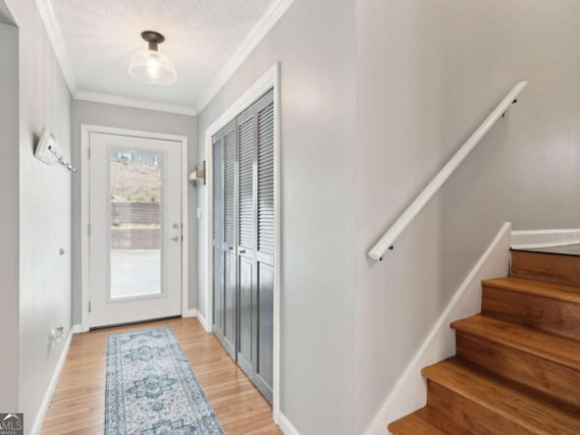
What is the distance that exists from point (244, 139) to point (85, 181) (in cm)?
199

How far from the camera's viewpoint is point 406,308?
142 cm

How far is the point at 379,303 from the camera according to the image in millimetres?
1318

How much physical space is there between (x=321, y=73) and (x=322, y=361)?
4.51ft

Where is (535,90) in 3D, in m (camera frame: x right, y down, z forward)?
(1.54, -0.80, 1.96)

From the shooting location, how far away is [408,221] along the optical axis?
4.24 feet

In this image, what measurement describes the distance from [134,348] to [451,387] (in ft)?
8.82

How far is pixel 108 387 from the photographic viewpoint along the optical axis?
223 centimetres

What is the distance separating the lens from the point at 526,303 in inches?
61.8

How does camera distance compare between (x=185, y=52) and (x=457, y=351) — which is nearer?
(x=457, y=351)

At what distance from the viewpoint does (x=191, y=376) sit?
2392 mm

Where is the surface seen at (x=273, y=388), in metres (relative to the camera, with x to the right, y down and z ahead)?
(-0.10, 1.06, 1.91)

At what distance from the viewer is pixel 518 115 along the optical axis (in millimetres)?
1888

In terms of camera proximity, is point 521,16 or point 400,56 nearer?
point 400,56

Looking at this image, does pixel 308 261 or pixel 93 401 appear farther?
pixel 93 401

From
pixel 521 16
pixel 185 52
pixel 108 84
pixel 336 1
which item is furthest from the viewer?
pixel 108 84

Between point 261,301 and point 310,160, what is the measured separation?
111 cm

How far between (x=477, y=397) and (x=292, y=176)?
4.28 feet

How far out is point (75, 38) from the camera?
7.43 feet

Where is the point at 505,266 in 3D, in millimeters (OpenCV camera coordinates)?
(1292, 294, 1879)

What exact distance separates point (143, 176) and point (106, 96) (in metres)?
0.93

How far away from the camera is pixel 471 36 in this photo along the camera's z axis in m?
1.64

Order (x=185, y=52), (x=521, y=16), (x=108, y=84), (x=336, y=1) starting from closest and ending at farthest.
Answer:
(x=336, y=1), (x=521, y=16), (x=185, y=52), (x=108, y=84)
